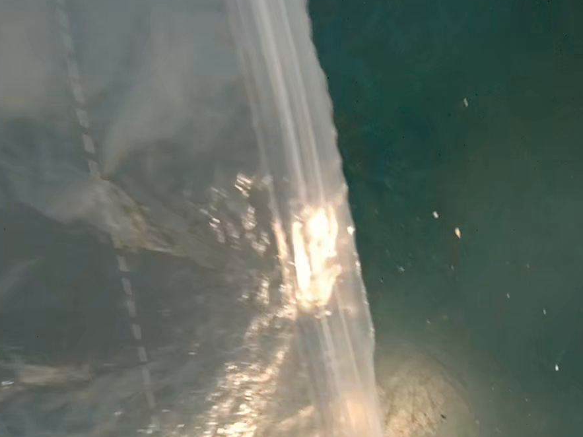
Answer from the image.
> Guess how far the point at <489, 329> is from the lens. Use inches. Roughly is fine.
8
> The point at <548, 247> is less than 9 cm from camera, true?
nope
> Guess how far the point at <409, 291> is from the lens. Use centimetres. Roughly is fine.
20
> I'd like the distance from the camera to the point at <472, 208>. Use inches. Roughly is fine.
8
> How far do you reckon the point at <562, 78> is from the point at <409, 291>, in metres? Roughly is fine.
0.13
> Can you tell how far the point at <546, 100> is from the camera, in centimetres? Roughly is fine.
23
